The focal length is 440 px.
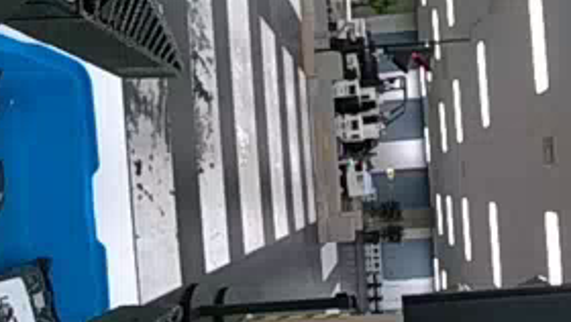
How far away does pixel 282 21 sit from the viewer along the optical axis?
564.5 cm

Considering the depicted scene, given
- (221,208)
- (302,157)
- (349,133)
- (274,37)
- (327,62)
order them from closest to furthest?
(221,208)
(274,37)
(302,157)
(327,62)
(349,133)

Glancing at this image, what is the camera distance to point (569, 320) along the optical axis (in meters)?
1.51

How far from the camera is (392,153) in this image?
38.297 feet

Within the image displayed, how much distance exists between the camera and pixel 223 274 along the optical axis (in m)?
3.02

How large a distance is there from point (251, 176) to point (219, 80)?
933 mm

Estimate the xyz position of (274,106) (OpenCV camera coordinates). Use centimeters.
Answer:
(-10.5, -57.3, 483.7)

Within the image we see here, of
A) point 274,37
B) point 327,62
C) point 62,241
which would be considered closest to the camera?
point 62,241

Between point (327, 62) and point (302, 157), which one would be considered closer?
point (302, 157)

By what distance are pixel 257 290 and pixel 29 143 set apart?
336.7cm

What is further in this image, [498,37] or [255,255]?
[498,37]

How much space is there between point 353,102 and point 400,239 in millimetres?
3976

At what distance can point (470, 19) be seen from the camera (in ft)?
22.82

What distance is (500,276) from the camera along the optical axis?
19.569ft

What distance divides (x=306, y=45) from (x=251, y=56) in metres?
3.01

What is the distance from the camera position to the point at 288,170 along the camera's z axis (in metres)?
5.26

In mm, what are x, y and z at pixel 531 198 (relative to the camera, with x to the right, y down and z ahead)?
(2736, 414, 4606)

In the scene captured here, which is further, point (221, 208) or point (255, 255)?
point (255, 255)

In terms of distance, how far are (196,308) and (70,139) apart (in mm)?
2239

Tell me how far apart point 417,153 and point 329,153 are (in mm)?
4651

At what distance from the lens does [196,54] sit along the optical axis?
2959mm

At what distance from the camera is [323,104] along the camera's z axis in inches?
304.27

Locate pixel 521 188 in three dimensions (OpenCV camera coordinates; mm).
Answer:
(2792, 320, 4929)
